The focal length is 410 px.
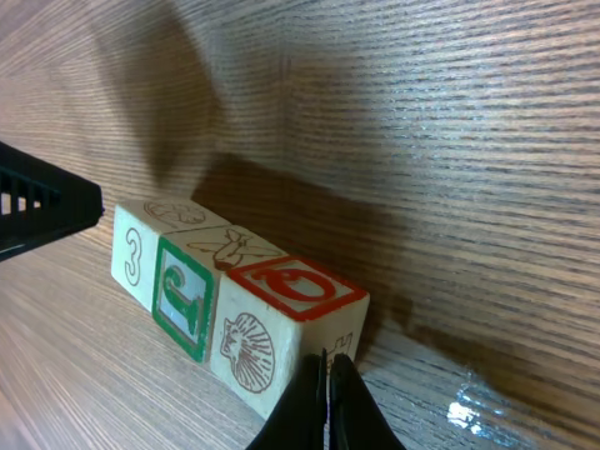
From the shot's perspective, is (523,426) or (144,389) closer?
(523,426)

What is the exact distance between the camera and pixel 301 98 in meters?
0.123

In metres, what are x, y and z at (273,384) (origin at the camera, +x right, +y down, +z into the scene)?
(-0.006, 0.038, 0.098)

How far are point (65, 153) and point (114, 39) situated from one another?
0.088 meters

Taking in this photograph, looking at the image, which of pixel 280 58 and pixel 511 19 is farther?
pixel 280 58

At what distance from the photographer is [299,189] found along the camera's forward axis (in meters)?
0.127

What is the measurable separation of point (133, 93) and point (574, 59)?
0.176 metres

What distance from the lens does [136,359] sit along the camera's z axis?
0.713 ft

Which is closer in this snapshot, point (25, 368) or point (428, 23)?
point (428, 23)

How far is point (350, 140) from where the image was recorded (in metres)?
0.112

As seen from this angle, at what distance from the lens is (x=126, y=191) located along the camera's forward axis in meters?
0.204

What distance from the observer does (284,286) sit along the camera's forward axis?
108mm

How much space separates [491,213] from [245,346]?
0.068 metres

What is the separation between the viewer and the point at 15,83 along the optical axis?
304 mm

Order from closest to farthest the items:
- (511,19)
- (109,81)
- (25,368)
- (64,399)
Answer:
(511,19)
(109,81)
(64,399)
(25,368)

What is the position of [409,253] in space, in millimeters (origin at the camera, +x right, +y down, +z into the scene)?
(29, 7, 104)

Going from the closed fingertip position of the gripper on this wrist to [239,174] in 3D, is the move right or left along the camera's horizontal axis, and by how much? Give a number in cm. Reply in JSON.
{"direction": "left", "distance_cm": 2.8}

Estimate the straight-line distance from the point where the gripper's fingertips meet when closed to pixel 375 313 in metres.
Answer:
0.025

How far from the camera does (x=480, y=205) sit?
90 millimetres

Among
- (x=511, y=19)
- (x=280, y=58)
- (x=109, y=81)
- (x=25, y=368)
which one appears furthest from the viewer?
(x=25, y=368)

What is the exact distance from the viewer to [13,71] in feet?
0.996

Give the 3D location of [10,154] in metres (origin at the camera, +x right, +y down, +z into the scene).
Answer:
(-0.106, -0.026, 0.155)

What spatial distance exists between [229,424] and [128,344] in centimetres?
8.6

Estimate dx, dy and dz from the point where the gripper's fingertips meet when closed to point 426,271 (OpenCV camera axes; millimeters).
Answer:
(26, -23, 6)

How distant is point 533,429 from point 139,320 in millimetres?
182

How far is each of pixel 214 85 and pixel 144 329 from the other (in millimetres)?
126

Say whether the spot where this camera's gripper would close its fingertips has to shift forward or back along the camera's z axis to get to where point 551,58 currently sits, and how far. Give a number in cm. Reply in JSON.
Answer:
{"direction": "back", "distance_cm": 1.7}
